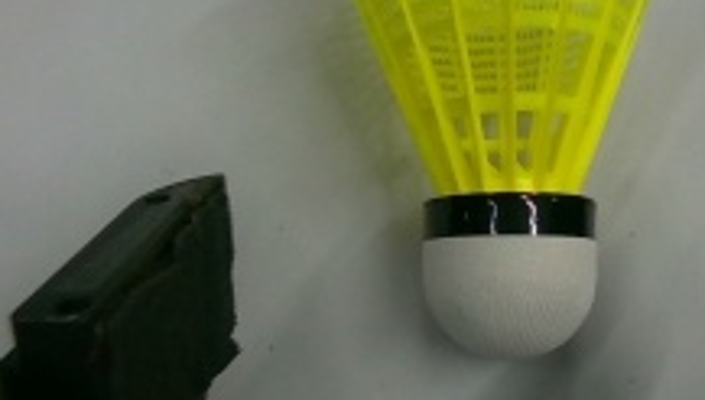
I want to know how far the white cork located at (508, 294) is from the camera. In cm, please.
around 9.9 cm
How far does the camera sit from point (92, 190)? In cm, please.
around 13.0 cm
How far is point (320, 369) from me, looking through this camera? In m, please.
around 0.118 m
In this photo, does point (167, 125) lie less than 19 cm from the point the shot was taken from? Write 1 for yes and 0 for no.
1
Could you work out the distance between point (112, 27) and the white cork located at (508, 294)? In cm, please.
around 9.5 cm
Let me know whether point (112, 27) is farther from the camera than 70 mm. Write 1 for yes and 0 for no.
1
